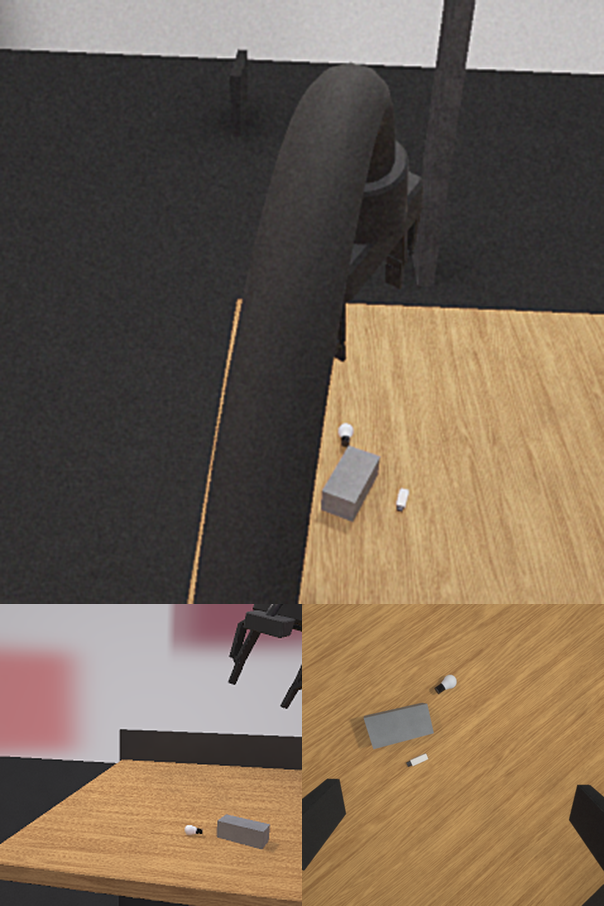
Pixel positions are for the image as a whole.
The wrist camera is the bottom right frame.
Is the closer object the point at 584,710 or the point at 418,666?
the point at 418,666

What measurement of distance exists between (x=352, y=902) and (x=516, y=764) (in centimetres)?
37.2

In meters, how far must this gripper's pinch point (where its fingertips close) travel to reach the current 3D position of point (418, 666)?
0.280

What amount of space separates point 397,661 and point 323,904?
0.396m

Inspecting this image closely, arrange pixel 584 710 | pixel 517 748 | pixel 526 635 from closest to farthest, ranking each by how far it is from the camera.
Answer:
pixel 526 635, pixel 517 748, pixel 584 710

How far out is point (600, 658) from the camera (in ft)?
1.447

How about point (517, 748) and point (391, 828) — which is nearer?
point (391, 828)

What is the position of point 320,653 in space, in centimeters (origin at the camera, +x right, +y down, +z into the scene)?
(-16.5, -12.8, 29.5)

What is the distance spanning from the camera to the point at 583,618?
0.407 metres

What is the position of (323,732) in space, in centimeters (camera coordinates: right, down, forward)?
(-17.5, -3.0, 31.8)

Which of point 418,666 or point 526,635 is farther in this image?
point 526,635

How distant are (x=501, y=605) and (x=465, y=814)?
344mm

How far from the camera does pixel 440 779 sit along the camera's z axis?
39.3 centimetres

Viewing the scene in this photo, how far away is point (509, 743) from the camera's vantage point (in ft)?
1.380

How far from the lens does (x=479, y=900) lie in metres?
0.491

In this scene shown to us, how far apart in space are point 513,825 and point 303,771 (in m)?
0.375

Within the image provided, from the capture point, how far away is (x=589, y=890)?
0.615m

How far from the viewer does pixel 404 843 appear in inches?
15.75

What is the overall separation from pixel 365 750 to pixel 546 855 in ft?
1.459

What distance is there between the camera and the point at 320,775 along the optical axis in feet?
1.083

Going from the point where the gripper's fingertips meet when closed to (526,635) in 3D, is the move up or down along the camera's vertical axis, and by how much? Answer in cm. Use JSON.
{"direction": "up", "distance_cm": 21.4}

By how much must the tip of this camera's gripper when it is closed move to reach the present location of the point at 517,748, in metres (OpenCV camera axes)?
(0.116, -0.032, 0.323)

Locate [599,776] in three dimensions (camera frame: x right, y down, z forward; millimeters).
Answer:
(325, 47, 519)

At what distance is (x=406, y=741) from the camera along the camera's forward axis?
358 millimetres

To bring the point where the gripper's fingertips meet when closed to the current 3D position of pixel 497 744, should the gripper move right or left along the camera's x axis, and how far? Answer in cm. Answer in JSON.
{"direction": "right", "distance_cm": 7.5}

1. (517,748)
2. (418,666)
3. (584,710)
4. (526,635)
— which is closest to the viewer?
(418,666)

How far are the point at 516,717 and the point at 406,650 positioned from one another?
0.212 m
